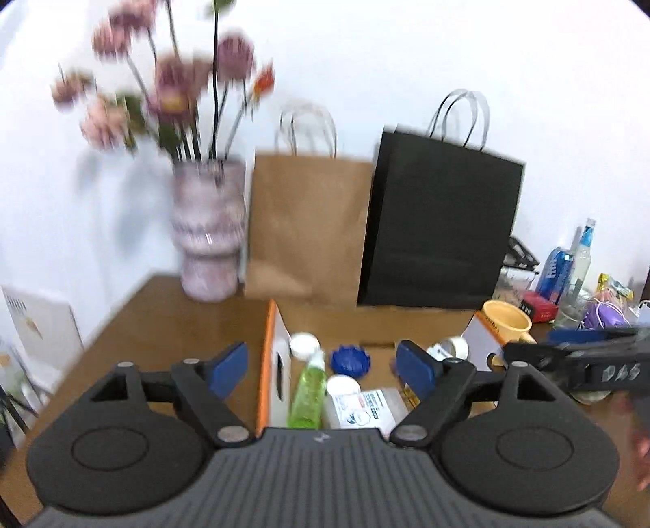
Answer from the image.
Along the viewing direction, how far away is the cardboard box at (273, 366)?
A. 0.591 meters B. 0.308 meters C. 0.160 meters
B
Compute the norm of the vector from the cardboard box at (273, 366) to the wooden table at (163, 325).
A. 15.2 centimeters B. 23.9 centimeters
B
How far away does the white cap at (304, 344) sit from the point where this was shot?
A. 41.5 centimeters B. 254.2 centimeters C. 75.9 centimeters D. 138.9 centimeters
A
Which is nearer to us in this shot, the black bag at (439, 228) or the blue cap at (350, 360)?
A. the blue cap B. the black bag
A
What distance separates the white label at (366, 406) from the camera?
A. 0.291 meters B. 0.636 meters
A
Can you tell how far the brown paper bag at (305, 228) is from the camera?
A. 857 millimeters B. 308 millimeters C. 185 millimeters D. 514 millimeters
D
